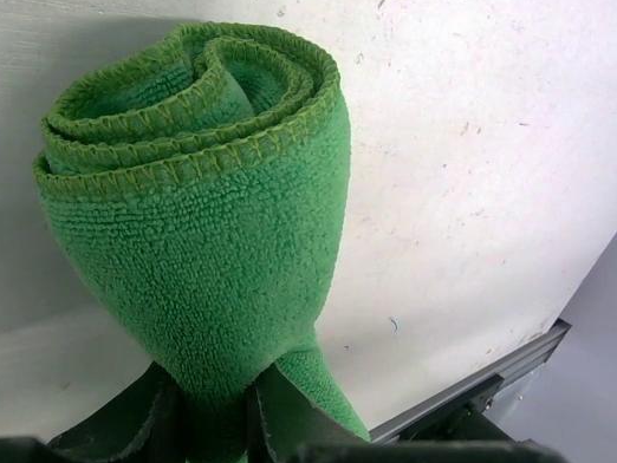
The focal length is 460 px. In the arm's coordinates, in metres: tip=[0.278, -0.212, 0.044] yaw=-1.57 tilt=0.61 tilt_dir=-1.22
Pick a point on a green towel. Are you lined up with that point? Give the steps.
Green towel: at (194, 163)
Going straight down, the gripper lands at: (172, 279)
Error right in the picture ≈ -0.019 m (as if seen from straight overhead; perspective puts the point's pixel right of the landing spot)
Error up in the picture ≈ 0.075 m
Picture right, in the arm's axes = (cos(yaw), sin(yaw)) = (cos(-1.57), sin(-1.57)) = (0.001, -1.000)
Picture up, in the arm's axes = (-sin(yaw), cos(yaw)) = (1.000, 0.001)
Move = error right × picture right + error up × picture up = -0.019 × (0.001, -1.000) + 0.075 × (1.000, 0.001) = (0.075, 0.019) m
Goal = tip + move = (0.278, -0.212) + (0.075, 0.019) = (0.353, -0.193) m
Length of the move = √(0.075² + 0.019²) = 0.077 m
Lined up (within 0.02 m)? 0.077 ≥ 0.02, so no
